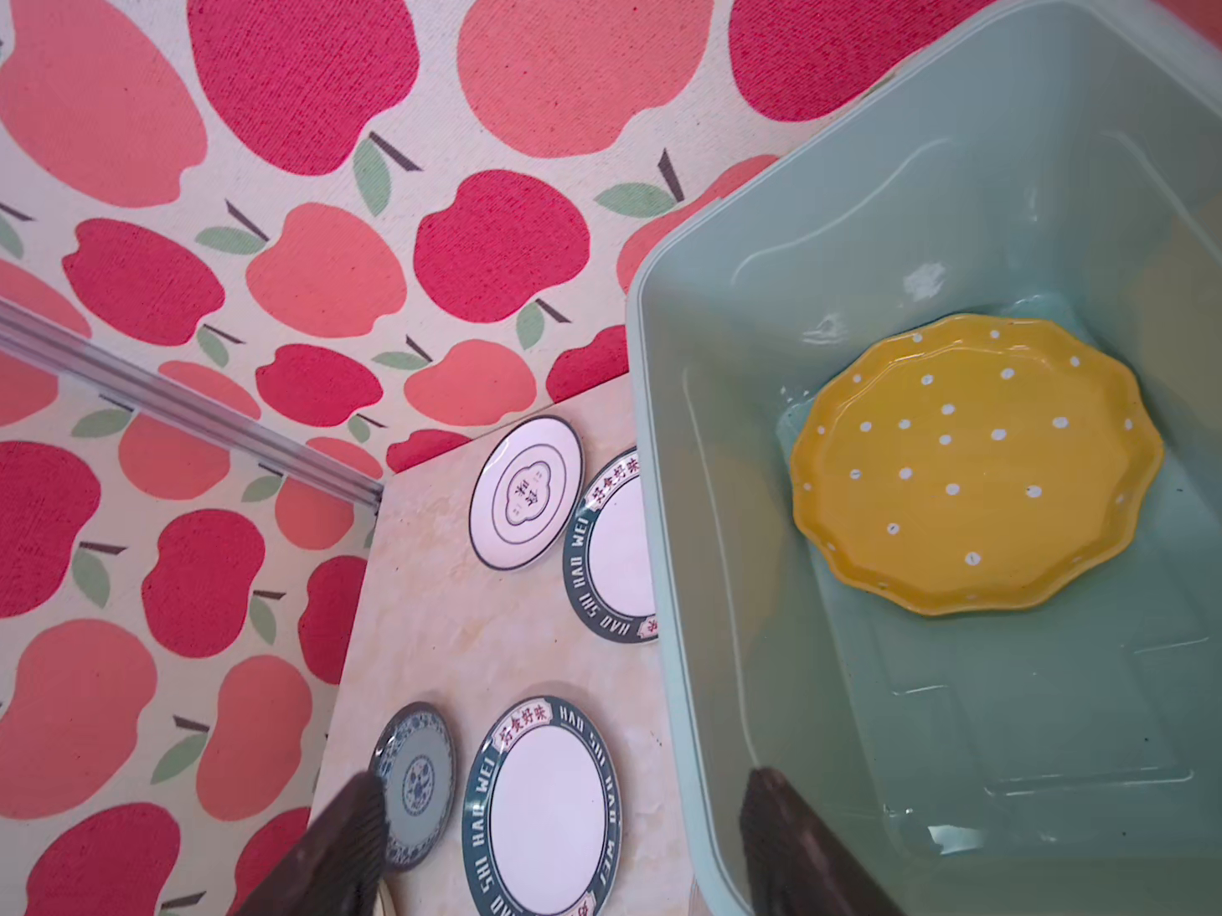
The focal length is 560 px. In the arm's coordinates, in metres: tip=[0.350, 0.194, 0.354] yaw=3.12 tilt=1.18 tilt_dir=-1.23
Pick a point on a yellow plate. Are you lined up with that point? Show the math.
Yellow plate: pixel (970, 461)
Where the gripper would land if lowered vertically: (956, 842)
Error right in the image ~ 0.077 m
Error up in the image ~ 0.194 m
Image right, in the arm's axes = (cos(yaw), sin(yaw)) = (cos(3.12), sin(3.12)) = (-1.000, 0.022)
Image up, in the arm's axes = (-sin(yaw), cos(yaw)) = (-0.022, -1.000)
Move = error right * image right + error up * image up = 0.077 * (-1.000, 0.022) + 0.194 * (-0.022, -1.000) = (-0.081, -0.192) m
Target = tip + move = (0.350, 0.194) + (-0.081, -0.192) = (0.269, 0.002) m
Distance to move = sqrt((-0.081)**2 + (-0.192)**2) = 0.208 m
Lined up (within 0.02 m)? 0.208 >= 0.02, so no
